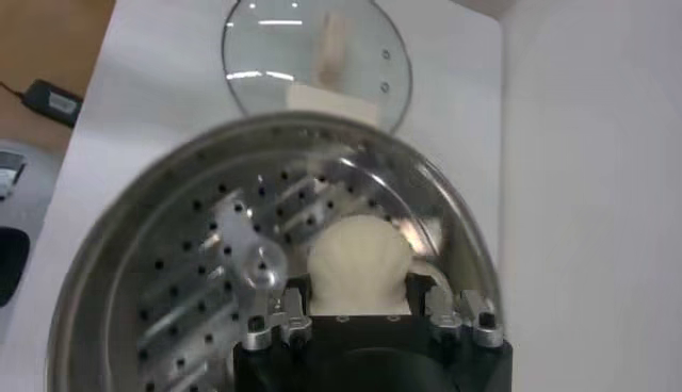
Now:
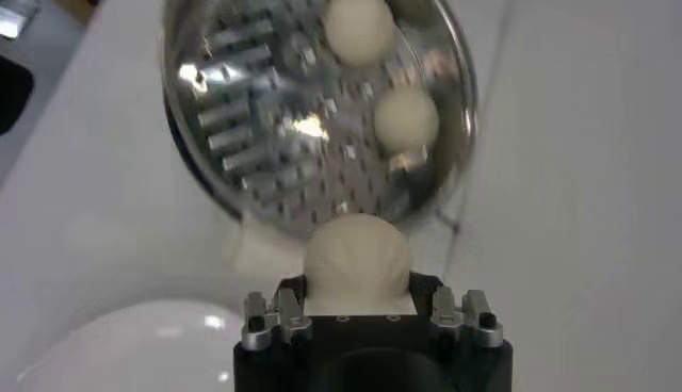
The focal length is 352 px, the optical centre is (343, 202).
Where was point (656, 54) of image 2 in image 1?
out of view
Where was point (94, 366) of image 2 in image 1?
out of view
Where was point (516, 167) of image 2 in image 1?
[557, 272]
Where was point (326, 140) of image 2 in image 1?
hidden
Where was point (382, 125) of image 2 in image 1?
hidden
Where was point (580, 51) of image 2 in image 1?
[607, 125]
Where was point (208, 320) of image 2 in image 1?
out of view
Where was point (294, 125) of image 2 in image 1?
hidden
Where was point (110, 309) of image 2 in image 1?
out of view
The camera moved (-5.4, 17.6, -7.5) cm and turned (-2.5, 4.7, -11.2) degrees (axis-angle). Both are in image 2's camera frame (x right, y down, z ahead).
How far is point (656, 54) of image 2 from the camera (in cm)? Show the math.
In image 1: out of view, so can't triangulate
Depth by eye ≈ 42.5 cm
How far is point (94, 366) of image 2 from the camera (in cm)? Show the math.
In image 1: out of view, so can't triangulate
Depth by eye ≈ 38.1 cm
